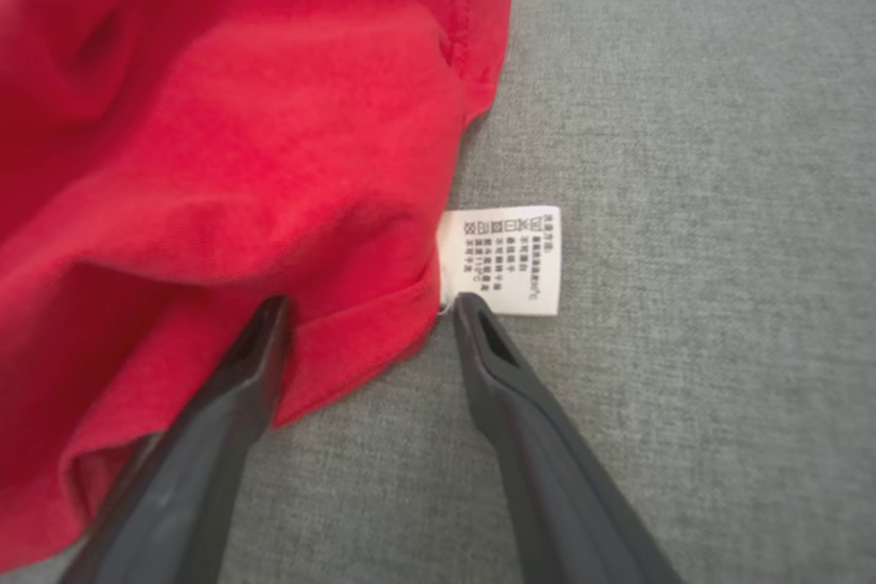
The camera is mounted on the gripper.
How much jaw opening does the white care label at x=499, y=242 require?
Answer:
I'd estimate 0.026 m.
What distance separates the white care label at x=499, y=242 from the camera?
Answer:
That's 0.097 m.
